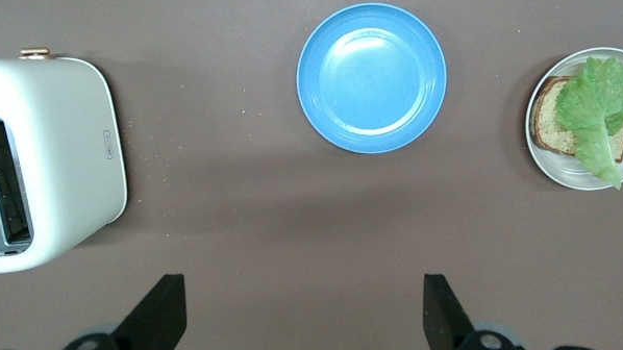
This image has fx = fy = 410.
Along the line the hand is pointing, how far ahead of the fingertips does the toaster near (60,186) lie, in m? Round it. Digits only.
0.26
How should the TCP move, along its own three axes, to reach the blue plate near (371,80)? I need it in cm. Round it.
right 6, up 9, forward 40
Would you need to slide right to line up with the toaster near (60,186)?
nope
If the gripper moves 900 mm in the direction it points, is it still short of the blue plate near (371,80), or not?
nope
